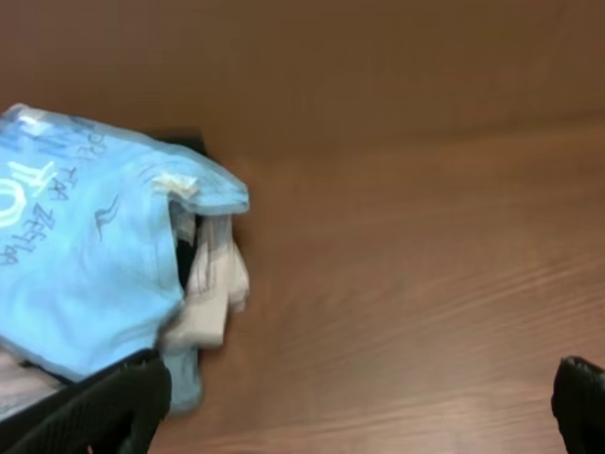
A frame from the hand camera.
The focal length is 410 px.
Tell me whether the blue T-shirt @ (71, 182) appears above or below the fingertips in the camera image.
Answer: In the camera image, the blue T-shirt @ (71, 182) is above the fingertips.
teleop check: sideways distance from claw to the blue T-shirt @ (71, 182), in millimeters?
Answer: Best guess: 265 millimeters left.
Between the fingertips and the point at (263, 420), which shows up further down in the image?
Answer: In the image, the point at (263, 420) appears further down.
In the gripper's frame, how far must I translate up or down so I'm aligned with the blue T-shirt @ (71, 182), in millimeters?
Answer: Shift 53 millimeters down.
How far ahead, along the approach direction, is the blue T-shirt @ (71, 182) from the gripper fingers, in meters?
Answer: 0.279 meters.
